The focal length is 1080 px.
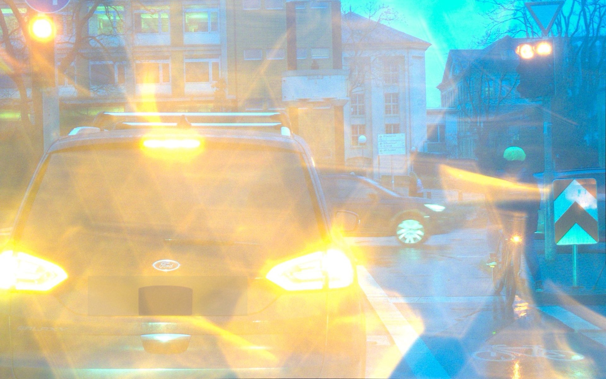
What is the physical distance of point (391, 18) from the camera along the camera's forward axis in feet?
51.6

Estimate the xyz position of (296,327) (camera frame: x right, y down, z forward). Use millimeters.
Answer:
(-21, 618, 4732)

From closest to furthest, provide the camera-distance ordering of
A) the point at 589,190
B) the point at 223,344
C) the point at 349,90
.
1. the point at 223,344
2. the point at 589,190
3. the point at 349,90

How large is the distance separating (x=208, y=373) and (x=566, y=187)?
846cm

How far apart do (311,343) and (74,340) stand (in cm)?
103

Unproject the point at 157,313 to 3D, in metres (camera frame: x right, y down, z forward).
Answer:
(-0.62, 0.55, 4.65)

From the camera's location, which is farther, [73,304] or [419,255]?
[419,255]

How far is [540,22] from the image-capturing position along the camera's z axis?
50.5ft

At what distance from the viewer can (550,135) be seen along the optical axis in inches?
490

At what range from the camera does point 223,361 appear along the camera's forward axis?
4688mm

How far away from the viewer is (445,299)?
12.6 metres

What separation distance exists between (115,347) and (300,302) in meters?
0.83

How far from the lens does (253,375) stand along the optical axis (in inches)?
187

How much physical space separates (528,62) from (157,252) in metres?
8.61

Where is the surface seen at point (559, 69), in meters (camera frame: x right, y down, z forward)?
(2.96, -1.32, 12.41)

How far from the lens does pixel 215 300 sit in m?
4.73

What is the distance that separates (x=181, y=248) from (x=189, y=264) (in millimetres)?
80

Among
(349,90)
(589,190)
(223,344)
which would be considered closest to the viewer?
(223,344)

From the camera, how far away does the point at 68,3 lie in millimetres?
12550

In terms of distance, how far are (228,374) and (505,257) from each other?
824 cm

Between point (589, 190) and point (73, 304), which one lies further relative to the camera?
point (589, 190)

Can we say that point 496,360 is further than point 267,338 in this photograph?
Yes

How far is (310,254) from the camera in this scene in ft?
15.6
